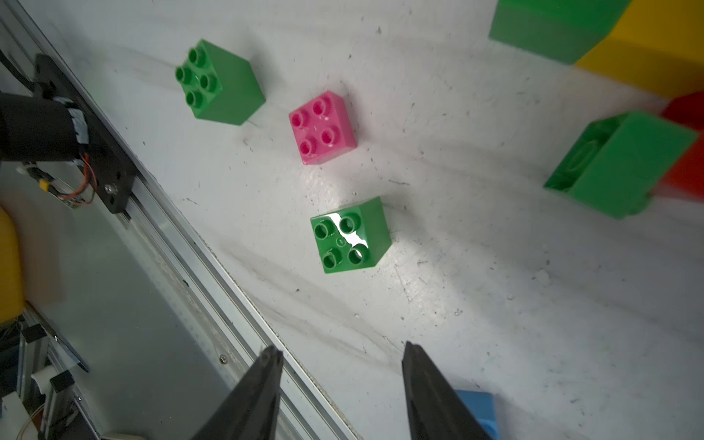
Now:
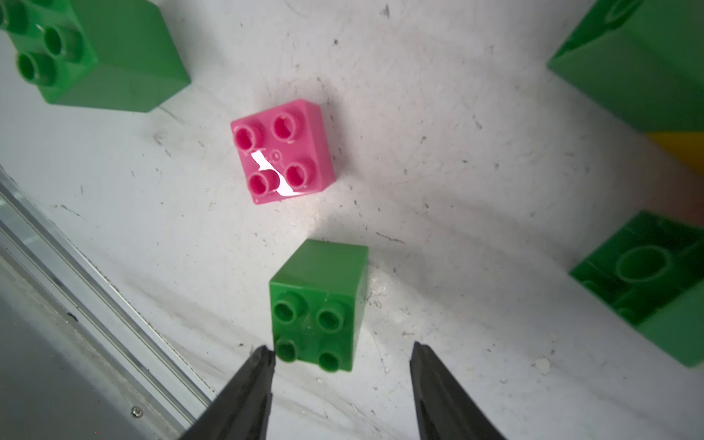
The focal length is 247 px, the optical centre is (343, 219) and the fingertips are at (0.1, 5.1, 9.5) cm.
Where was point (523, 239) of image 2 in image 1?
[499, 165]
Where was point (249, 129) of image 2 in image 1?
[299, 114]
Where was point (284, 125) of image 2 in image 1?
[319, 107]
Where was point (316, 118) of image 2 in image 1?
[339, 102]
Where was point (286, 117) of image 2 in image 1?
[319, 101]
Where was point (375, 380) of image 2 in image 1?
[401, 310]
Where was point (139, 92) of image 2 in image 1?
[238, 110]
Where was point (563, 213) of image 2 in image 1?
[526, 138]
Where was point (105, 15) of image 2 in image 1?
[225, 67]
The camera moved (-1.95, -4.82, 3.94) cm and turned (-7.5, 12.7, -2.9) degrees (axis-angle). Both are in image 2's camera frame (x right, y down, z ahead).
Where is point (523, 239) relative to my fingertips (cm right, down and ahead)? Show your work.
Match in image 1: (499, 165)
Lens distortion: small
Corrected for the turn = (499, 165) rotated by (7.5, -12.7, 2.9) degrees = (438, 144)
Disparity in y = 144 - 239 = -95 px
Pixels from centre = 144 - 219 = -75 px
Depth = (focal length * move down - pixels from centre * move ahead) / disparity = (247 * (-4.82) - (-75) * 3.94) / (-95) = (-1190.54 - (-295.5)) / (-95) = -895.04 / (-95) = 9.4 cm
Right of the camera = (x - centre x) * depth / focal length = (523 - 343) * 9.4 / 247 = 6.9 cm
Down from the camera = (y - centre y) * depth / focal length = (239 - 219) * 9.4 / 247 = 0.8 cm
From the fingertips = (right, down, depth) - fingertips = (6.9, 0.8, 9.4) - (0.1, 5.1, 9.5) = (6.8, -4.3, -0.1) cm
Between the fingers? no
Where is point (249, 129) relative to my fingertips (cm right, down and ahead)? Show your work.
Match in image 1: (299, 114)
Lens distortion: small, but non-square pixels can throw off triangulation
Depth by eye ≈ 8.8 cm
Right of the camera ≈ -3.3 cm
Down from the camera ≈ -3.0 cm
From the fingertips = (right, down, depth) - fingertips = (-3.3, -3.0, 8.8) - (0.1, 5.1, 9.5) = (-3.4, -8.1, -0.7) cm
Between the fingers? no
